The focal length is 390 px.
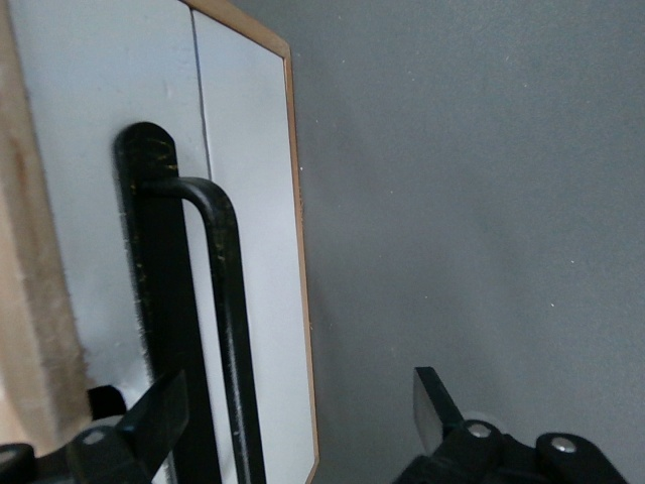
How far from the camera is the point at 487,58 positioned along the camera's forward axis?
0.24 meters

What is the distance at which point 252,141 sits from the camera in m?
0.23

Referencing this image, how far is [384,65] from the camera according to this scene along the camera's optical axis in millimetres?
264

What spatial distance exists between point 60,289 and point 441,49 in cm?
24.9

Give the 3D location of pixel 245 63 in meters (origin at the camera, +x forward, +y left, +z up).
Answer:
(0.218, 0.045, 0.103)

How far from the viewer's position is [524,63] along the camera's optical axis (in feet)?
0.79

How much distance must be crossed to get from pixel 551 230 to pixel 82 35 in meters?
0.27

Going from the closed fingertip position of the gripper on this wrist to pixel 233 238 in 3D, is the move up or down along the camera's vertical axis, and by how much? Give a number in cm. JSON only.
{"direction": "up", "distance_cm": 6.5}

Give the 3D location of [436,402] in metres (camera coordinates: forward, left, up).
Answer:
(0.122, -0.035, -0.049)

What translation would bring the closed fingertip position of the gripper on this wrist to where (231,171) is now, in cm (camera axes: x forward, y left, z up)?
(3.9, 3.9, 10.1)

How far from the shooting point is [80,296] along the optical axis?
121 millimetres

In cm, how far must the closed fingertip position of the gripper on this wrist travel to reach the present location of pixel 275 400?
10.7

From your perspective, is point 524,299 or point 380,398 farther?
point 380,398

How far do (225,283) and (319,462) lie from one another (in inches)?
10.92

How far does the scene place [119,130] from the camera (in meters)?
0.14

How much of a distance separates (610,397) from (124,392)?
301 millimetres

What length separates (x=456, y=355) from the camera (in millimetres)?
292

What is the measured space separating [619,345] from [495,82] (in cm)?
19.2

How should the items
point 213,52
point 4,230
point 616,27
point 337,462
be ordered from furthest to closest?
point 337,462
point 616,27
point 213,52
point 4,230

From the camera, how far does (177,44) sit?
163mm

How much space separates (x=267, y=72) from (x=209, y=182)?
0.13 meters

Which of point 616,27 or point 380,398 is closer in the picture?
point 616,27

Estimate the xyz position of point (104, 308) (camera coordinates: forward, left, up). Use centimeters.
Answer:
(13.0, 7.4, -2.1)

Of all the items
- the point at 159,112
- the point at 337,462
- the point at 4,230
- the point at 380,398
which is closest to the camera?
the point at 4,230

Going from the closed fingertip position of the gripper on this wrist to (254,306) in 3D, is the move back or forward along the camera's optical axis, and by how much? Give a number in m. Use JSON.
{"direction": "forward", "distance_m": 0.065}

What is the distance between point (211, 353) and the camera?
0.18 m

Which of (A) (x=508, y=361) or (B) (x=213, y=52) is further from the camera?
(A) (x=508, y=361)
